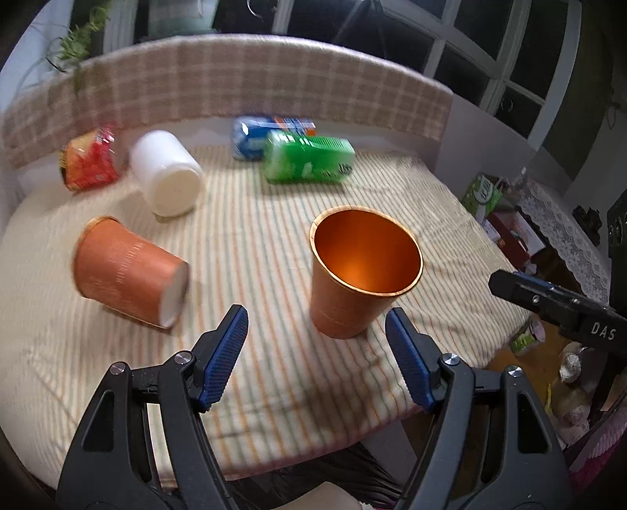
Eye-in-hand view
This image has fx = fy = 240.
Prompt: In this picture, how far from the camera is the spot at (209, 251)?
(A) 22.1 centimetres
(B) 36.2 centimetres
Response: (A) 22.1 centimetres

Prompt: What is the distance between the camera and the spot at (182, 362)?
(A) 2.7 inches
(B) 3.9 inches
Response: (A) 2.7 inches

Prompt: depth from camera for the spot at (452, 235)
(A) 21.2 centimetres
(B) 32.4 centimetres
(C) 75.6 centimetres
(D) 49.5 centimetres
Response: (B) 32.4 centimetres

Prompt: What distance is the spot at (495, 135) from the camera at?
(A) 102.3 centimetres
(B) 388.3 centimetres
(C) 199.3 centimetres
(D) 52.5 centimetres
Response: (D) 52.5 centimetres

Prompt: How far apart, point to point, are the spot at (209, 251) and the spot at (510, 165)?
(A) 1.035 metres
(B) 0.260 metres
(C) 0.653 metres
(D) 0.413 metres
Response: (A) 1.035 metres

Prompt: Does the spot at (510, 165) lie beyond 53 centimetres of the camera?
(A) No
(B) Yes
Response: (B) Yes

